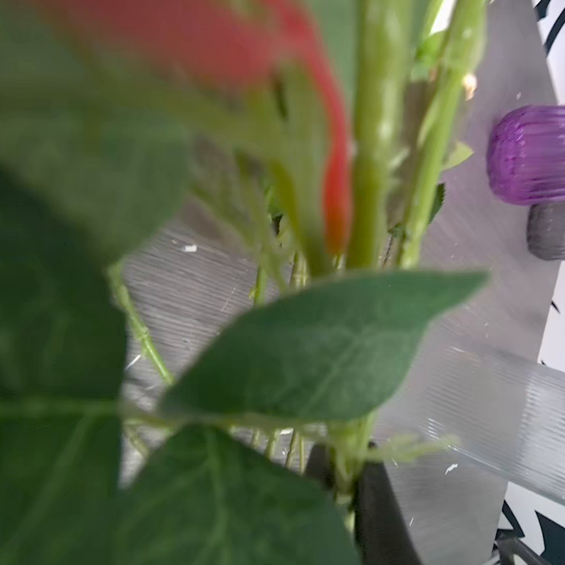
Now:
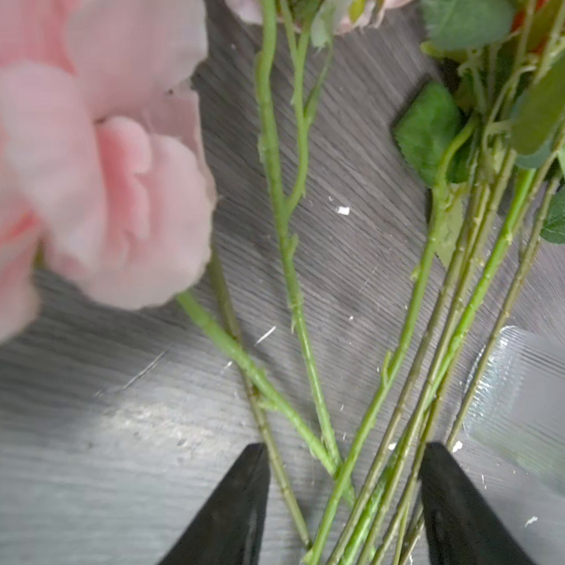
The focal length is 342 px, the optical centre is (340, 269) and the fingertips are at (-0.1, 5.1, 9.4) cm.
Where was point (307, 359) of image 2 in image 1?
[160, 371]
